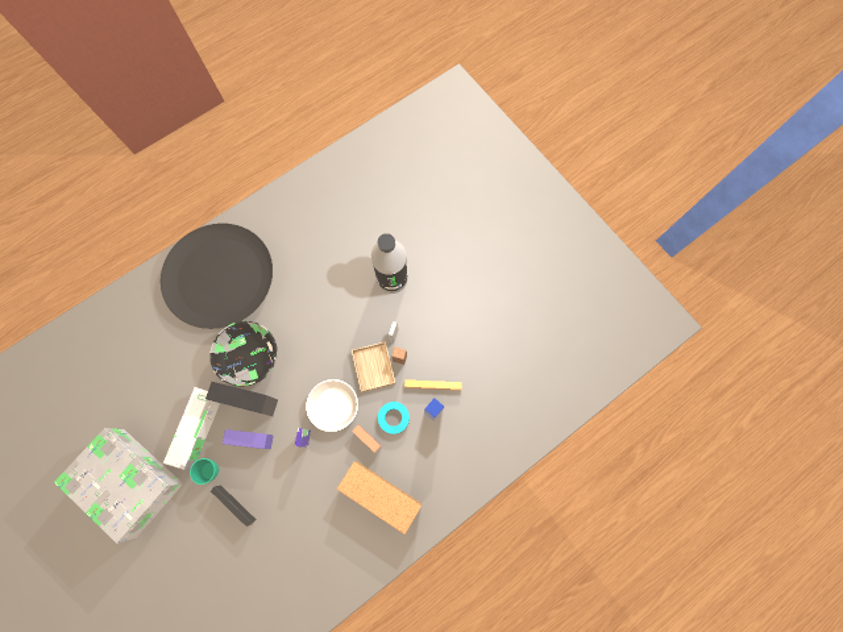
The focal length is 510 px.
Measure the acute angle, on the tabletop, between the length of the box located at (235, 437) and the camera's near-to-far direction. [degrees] 84
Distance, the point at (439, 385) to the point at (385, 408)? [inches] 4.4
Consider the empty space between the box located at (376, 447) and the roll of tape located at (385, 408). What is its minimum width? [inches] 0.9
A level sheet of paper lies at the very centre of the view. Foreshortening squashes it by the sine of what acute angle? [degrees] 75
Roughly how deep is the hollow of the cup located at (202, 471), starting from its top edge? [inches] 1.3
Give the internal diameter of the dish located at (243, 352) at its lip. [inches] 4.7
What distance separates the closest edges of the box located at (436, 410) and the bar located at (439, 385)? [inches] 1.0
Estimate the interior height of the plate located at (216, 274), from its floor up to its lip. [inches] 0.6
